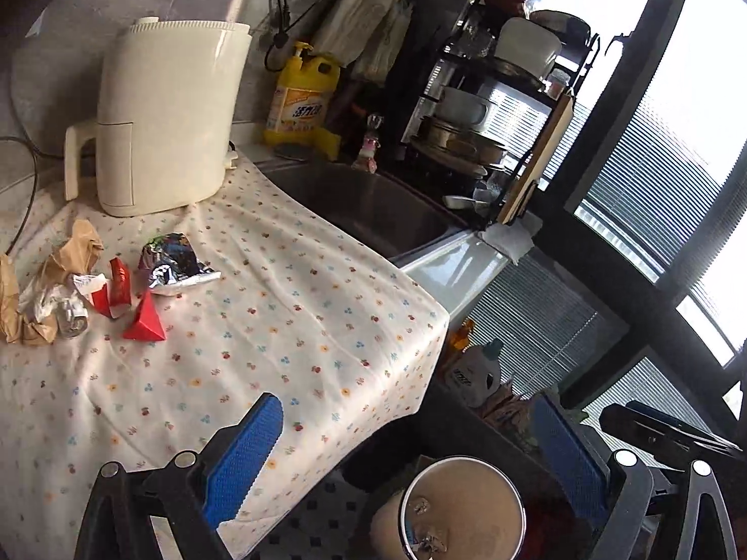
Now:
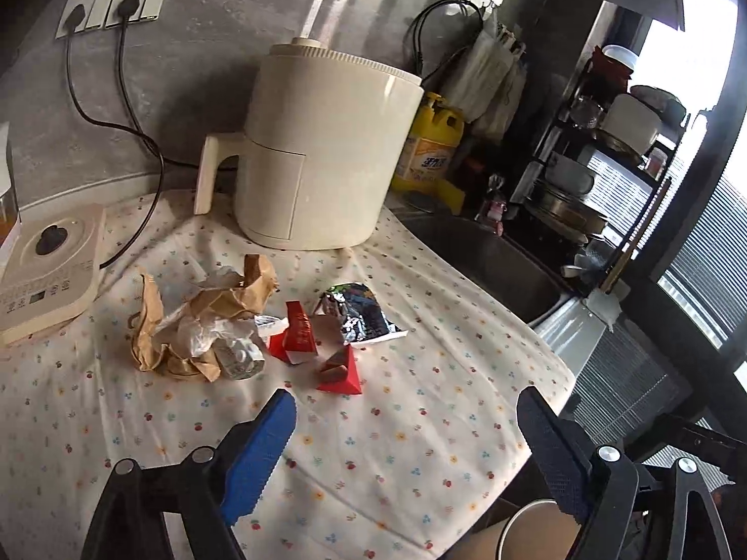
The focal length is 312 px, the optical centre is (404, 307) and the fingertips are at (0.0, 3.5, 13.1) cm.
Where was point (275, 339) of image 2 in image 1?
[97, 296]
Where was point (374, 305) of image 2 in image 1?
[189, 251]
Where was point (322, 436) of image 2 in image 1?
[125, 384]
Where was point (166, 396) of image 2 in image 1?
[26, 362]
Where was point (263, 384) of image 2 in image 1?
[88, 340]
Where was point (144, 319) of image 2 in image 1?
[3, 295]
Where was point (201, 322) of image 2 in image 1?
[46, 291]
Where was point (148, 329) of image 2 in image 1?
[7, 303]
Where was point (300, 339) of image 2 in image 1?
[118, 292]
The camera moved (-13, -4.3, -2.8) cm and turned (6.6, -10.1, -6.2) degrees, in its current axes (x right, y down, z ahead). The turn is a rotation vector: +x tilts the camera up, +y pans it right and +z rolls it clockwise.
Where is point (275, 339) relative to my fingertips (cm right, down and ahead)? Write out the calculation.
In image 1: (97, 296)
Lens distortion: too large to triangulate
Depth by eye ≈ 25.3 cm
Right of the camera ≈ -11.2 cm
Down from the camera ≈ 2.8 cm
From the fingertips = (right, down, depth) - fingertips = (-11.2, 2.8, 25.3) - (0.0, 3.5, 13.1) = (-11.2, -0.7, 12.2) cm
Between the fingers? no
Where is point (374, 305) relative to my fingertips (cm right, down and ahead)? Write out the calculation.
In image 1: (189, 251)
Lens distortion: too large to triangulate
Depth by eye ≈ 31.8 cm
Right of the camera = (x - centre x) × depth / focal length = (374 - 404) × 31.8 / 312 = -3.1 cm
Down from the camera = (y - centre y) × depth / focal length = (305 - 307) × 31.8 / 312 = -0.2 cm
From the fingertips = (right, down, depth) - fingertips = (-3.1, -0.2, 31.8) - (0.0, 3.5, 13.1) = (-3.1, -3.7, 18.7) cm
Between the fingers? no
